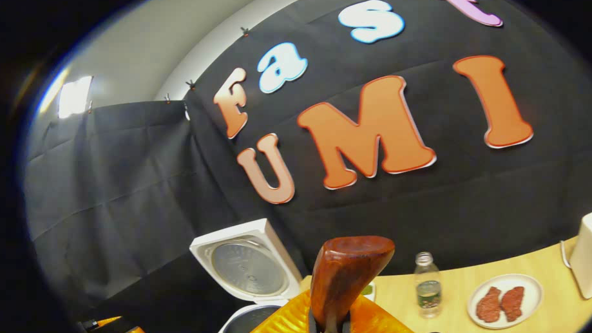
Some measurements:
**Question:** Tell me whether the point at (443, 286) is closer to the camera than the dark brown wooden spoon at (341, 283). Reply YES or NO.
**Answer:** NO

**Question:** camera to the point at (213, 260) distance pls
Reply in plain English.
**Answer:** Measured from the camera, the point at (213, 260) is 40.5 cm away.

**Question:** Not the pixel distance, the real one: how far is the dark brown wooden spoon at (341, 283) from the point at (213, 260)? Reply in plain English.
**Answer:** Measured point to point, the dark brown wooden spoon at (341, 283) and the point at (213, 260) are 43.7 cm apart.

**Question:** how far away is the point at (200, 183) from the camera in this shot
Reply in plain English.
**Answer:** Judging by eye, the point at (200, 183) is 112.1 cm from the camera.

